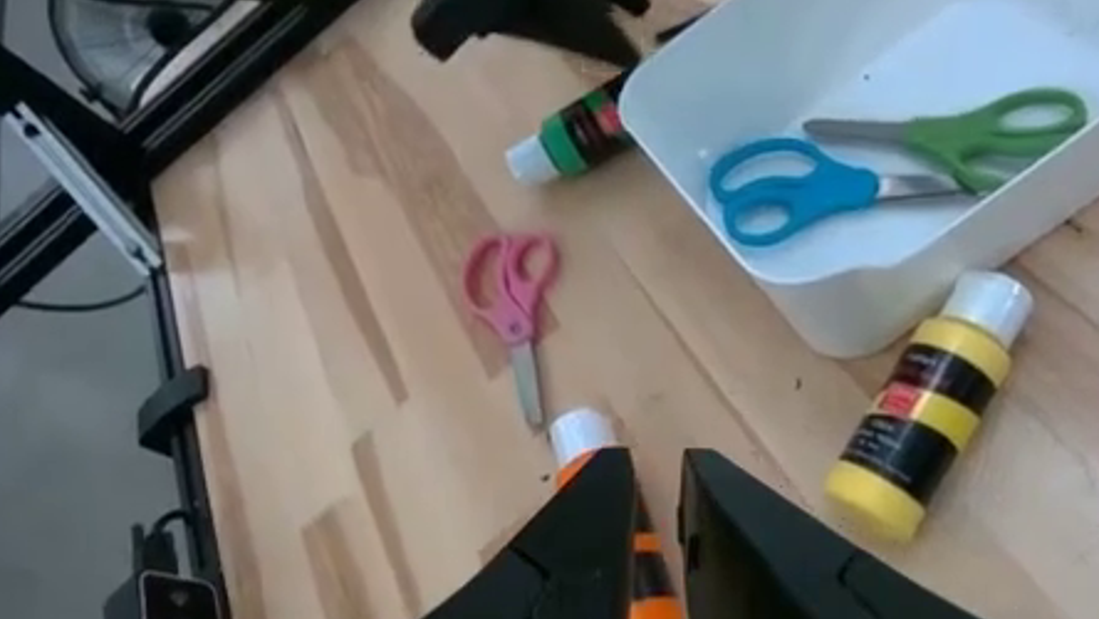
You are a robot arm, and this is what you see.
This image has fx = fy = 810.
If your eyes travel down the frame, which of the cap at (991, 300) or the blue-handled scissors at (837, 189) is the final one they meet? Answer: the cap
Should a planner that only sees the left half of the picture be able to grasp the paint bottle at (954, 367)? Answer: no
Suppose the image is mirrored so that its left and right trade places. Is the blue-handled scissors then on the left or right side? Answer: left
A hand reaching in from which edge of the photo is more likely to knock the blue-handled scissors, left or right? Answer: right
